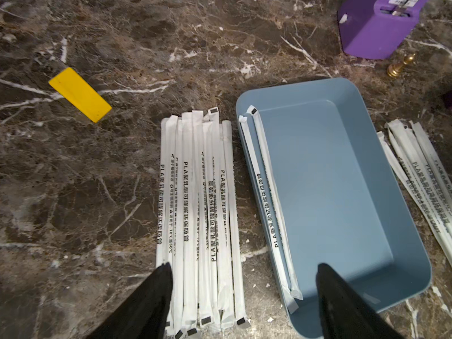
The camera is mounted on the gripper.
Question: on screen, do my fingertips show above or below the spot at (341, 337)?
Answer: above

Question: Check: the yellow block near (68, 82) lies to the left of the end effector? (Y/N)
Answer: Y

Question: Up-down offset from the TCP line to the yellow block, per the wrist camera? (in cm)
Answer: 6.7cm up

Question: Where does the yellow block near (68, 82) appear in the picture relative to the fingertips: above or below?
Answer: above

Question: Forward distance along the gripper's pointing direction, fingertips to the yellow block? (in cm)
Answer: roughly 18.0cm

